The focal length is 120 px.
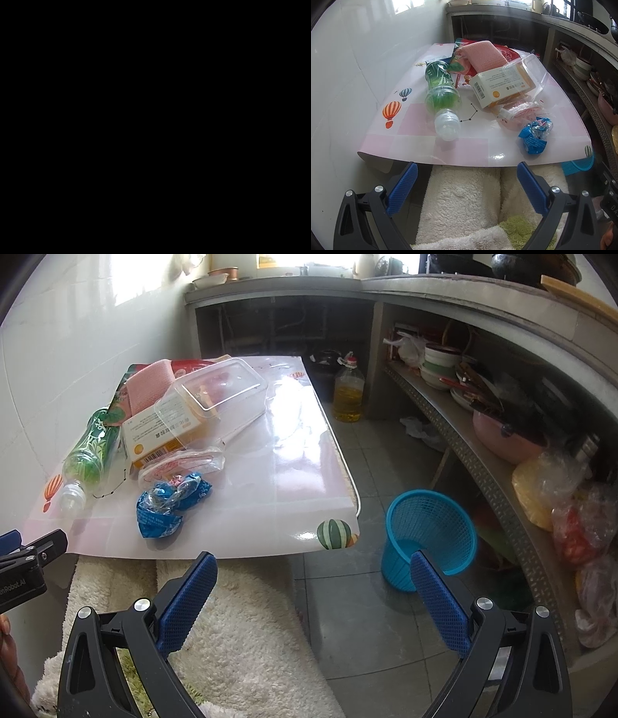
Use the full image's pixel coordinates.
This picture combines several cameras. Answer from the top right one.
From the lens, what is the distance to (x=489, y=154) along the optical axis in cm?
18.1

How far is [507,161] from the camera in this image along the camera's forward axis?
0.172 meters

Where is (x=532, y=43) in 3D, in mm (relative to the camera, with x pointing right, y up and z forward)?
(775, 938, 1024)

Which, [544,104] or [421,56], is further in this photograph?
[421,56]

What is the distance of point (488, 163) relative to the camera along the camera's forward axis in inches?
6.79

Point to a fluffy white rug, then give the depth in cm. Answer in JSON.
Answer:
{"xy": [464, 199], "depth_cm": 16.5}

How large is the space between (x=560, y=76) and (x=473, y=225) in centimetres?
129.6

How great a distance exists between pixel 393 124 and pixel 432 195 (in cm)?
16.4

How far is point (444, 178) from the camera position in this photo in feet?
0.600

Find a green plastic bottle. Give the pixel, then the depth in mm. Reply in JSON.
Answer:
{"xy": [441, 91], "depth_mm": 191}

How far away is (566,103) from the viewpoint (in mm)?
243

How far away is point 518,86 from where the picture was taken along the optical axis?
222 millimetres

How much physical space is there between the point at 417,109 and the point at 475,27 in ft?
4.607

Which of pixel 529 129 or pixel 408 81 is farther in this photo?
pixel 408 81

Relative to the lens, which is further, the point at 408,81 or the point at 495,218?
the point at 408,81

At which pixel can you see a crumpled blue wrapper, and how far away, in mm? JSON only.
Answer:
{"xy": [535, 135], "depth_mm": 161}

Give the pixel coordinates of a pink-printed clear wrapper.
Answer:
(517,111)

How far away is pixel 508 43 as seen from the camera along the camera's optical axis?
3.707 feet

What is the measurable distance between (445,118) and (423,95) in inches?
5.95

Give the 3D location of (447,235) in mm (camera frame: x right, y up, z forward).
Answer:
(-26, -165, 129)

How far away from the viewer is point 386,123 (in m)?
0.238

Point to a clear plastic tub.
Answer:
[532, 73]

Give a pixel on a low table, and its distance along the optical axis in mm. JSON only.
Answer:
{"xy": [417, 139], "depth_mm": 207}
